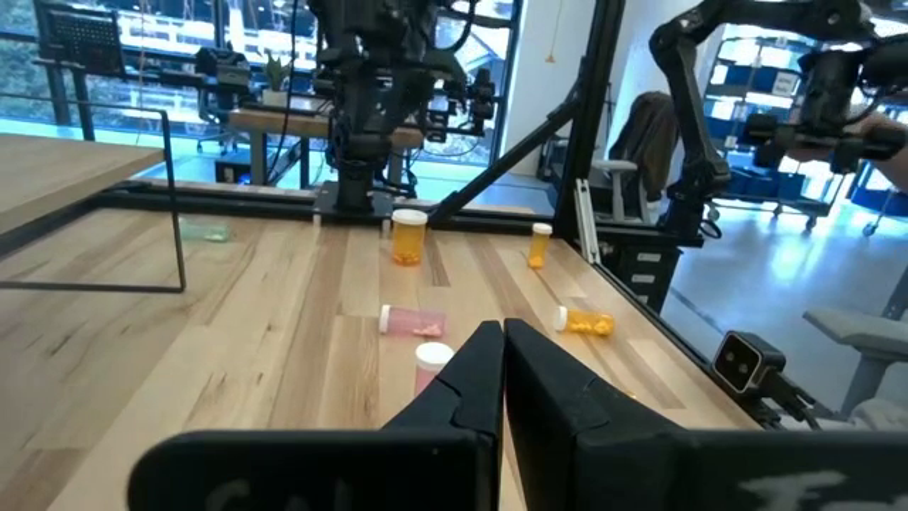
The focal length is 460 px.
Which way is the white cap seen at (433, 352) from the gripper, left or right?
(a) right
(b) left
(b)
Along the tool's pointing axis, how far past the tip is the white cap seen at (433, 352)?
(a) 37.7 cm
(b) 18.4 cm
(b)
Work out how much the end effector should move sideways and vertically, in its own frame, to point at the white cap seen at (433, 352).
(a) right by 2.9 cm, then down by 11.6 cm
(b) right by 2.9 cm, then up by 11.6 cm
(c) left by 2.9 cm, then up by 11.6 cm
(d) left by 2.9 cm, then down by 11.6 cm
(d)
